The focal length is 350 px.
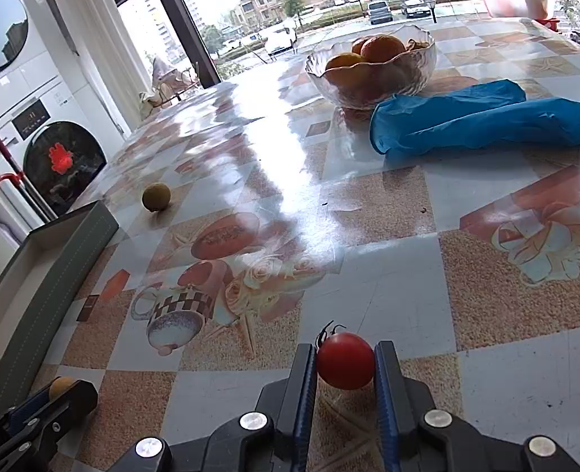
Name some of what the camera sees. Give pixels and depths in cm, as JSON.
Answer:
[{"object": "red cherry tomato", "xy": [346, 359], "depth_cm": 10.8}, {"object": "blue bag", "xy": [521, 119], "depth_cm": 17.1}]

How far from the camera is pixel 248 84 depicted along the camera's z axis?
0.550 metres

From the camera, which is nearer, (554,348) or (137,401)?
(554,348)

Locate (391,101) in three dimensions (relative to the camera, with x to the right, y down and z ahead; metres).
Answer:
(0.069, -0.097, 0.227)

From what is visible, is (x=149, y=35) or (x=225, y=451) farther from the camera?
(x=149, y=35)

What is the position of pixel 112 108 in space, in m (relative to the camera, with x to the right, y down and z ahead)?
(-1.088, -0.775, 1.802)

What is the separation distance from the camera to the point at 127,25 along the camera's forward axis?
1.441 m

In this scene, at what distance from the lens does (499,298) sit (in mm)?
121

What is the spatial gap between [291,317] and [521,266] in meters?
0.107

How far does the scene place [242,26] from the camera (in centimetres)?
291.5

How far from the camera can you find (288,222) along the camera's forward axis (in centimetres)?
21.4

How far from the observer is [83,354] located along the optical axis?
0.208 meters

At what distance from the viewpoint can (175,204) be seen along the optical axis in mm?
305

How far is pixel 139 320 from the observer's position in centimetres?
20.6

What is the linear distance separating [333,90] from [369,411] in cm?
25.7

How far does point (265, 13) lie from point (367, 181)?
135.28 inches

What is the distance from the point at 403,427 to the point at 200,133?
1.435 ft

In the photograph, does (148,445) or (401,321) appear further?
(401,321)
